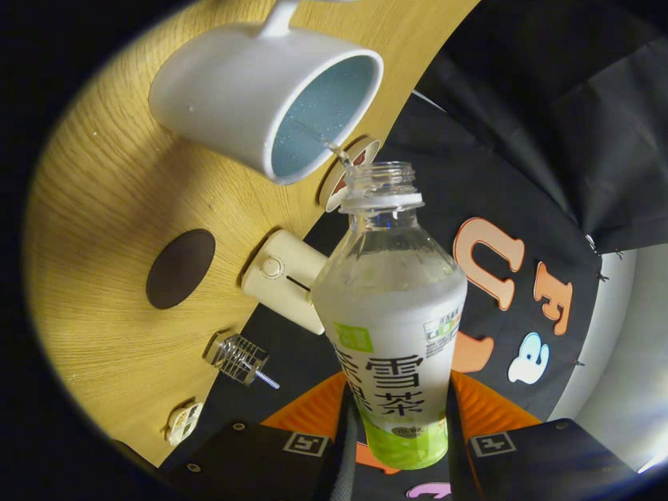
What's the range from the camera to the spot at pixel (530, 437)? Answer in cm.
4.4 cm
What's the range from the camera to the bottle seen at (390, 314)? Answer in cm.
7.1 cm
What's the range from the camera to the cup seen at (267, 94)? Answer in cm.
5.7 cm
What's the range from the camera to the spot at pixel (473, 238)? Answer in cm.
75.6 cm
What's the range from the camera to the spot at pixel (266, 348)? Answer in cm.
58.5 cm
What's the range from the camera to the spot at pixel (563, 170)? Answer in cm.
74.3 cm
